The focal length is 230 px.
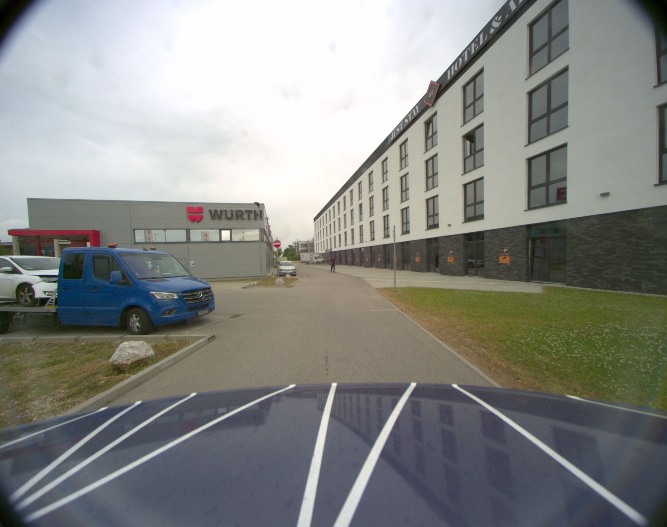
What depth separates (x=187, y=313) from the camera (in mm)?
5961

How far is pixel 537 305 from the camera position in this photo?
716 centimetres

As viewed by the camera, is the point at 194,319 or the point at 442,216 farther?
the point at 442,216

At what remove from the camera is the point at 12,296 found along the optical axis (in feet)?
20.3

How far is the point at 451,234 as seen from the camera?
16.7m

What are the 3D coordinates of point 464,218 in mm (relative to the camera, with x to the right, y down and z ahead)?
(8631, -3199, 15600)

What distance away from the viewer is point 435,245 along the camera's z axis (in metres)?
18.7

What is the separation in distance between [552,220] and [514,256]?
2417 millimetres

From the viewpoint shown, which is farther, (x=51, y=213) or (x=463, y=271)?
(x=51, y=213)

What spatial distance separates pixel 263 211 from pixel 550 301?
19694 mm

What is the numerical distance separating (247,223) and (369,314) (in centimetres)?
1668

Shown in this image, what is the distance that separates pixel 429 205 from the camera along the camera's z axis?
19532 millimetres

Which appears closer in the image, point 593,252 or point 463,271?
point 593,252

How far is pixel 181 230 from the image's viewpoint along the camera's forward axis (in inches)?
771

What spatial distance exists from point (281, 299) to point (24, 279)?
7.40 meters

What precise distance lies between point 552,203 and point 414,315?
9703mm

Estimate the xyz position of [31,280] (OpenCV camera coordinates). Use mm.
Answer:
(-8042, 387, 6198)

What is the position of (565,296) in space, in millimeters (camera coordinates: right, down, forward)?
(8480, 1109, 8587)

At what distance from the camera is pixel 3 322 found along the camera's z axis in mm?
6265

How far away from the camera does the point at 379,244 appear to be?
94.4 feet

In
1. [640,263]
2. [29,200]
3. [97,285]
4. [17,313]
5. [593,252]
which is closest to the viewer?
[97,285]

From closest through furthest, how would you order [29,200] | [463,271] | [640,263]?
[640,263], [463,271], [29,200]

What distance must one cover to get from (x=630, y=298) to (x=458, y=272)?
841 centimetres
